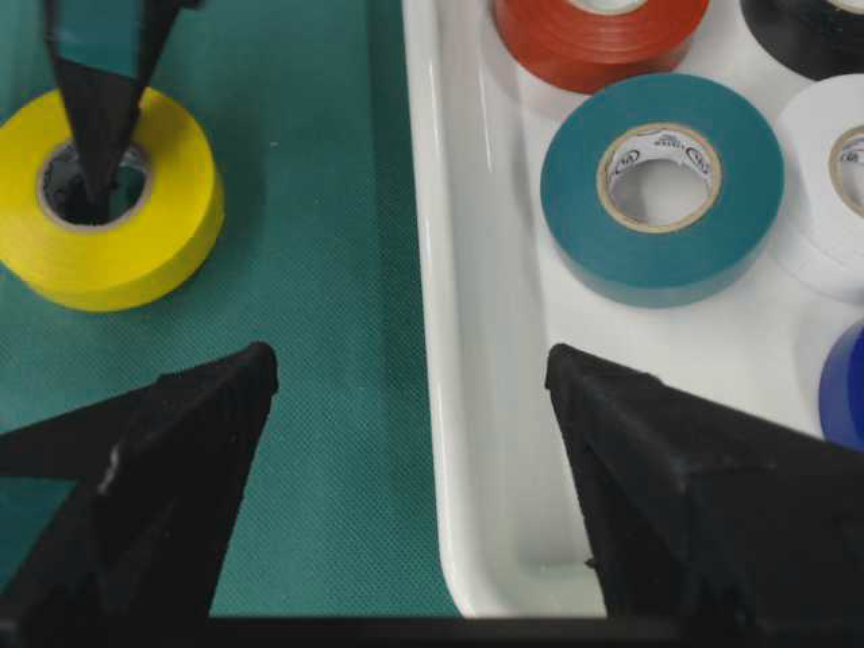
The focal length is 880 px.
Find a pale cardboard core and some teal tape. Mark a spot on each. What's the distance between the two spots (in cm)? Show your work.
Pale cardboard core: pixel (672, 142), depth ≈ 28.2 cm
Teal tape: pixel (640, 269), depth ≈ 26.8 cm
Difference in the image plane ≈ 4.4 cm
Depth difference = 28.2 - 26.8 = 1.4 cm
Total distance = sqrt(difference in the image plane^2 + depth difference^2) = sqrt(4.4^2 + 1.4^2) = 4.6 cm
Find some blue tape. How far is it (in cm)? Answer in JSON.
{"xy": [841, 385], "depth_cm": 26.4}
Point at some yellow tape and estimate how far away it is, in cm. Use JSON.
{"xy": [118, 266], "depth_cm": 26.8}
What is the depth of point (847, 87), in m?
0.292
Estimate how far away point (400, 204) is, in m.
0.299
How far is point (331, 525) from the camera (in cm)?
26.3
